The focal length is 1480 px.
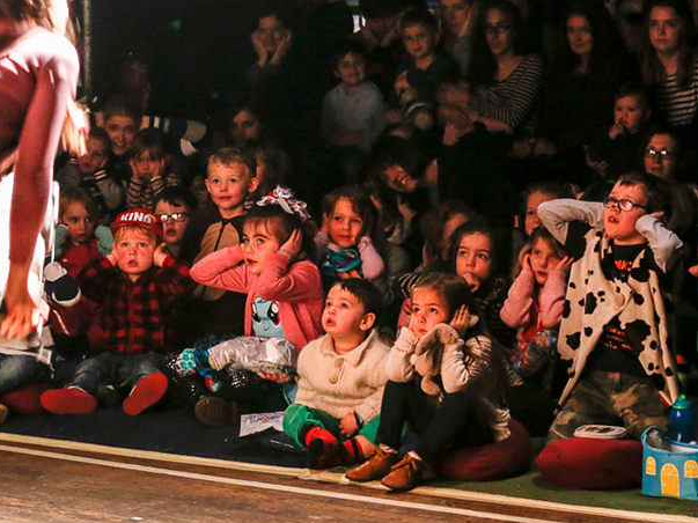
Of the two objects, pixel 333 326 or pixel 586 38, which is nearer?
pixel 333 326

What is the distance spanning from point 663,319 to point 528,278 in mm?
759

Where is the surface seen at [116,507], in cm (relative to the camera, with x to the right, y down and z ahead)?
(-76, 80, 480)

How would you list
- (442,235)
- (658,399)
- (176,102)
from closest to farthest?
(658,399) → (442,235) → (176,102)

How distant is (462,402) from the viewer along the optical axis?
513 centimetres

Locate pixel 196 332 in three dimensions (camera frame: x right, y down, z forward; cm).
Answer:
(-69, 32, 672)

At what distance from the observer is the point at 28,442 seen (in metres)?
5.85

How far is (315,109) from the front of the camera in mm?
7532

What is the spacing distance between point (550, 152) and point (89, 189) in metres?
2.25

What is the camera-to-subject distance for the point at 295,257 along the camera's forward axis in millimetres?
6095

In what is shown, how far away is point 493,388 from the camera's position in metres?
5.24

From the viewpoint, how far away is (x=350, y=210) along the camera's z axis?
20.7 feet

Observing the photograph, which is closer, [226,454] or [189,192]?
[226,454]

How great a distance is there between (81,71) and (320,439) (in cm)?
340

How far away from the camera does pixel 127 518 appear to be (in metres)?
4.64

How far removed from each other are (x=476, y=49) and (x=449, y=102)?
31cm

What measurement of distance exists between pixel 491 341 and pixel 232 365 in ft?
4.34

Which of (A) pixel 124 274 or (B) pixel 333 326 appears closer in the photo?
(B) pixel 333 326

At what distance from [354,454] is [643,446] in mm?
1023

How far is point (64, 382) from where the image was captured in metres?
6.61

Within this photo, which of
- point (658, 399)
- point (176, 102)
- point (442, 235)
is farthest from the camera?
point (176, 102)

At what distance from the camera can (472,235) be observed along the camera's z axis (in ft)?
20.1

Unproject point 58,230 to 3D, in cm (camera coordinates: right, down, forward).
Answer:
(-135, -14, 688)
